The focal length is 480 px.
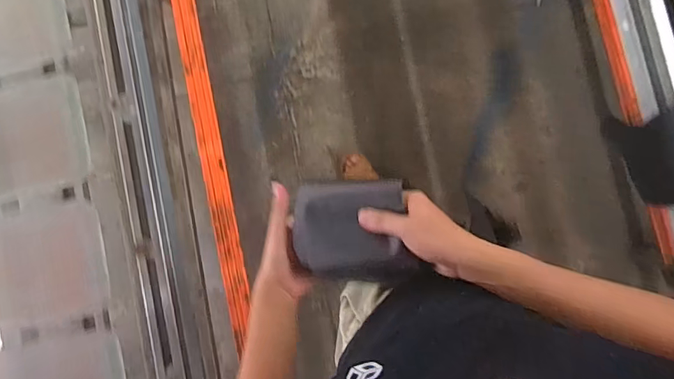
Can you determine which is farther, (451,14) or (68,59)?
(451,14)

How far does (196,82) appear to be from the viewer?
3.584 ft

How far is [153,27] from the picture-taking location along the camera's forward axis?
1.42 metres

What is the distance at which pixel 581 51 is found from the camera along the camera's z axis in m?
1.45

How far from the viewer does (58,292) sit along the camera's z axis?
0.87 metres

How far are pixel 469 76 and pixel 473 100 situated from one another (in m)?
0.08

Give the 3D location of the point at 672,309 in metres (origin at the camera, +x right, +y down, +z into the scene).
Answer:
(0.294, 0.105, 0.419)

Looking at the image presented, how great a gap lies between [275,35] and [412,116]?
532mm

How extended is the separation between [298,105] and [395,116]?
318 mm

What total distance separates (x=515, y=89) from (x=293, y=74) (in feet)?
2.30

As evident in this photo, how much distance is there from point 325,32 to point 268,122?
0.35 meters

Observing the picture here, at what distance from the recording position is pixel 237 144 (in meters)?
1.57

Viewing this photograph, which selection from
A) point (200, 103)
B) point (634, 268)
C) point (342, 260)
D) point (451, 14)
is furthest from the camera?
point (451, 14)

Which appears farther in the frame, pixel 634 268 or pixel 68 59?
pixel 634 268

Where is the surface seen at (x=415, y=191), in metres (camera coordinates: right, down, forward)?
(0.088, 0.002, 0.534)

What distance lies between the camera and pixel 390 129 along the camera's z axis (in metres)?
1.52

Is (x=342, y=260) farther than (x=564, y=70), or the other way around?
(x=564, y=70)

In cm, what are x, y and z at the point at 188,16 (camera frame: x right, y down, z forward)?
(-34.6, -40.2, 110.7)

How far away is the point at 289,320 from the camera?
0.58 m

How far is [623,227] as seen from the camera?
136.4cm

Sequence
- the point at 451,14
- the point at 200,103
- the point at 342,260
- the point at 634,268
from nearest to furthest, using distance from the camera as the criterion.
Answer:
the point at 342,260, the point at 200,103, the point at 634,268, the point at 451,14

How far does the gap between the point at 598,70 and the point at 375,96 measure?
0.65 m

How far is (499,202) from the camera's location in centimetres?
144.0
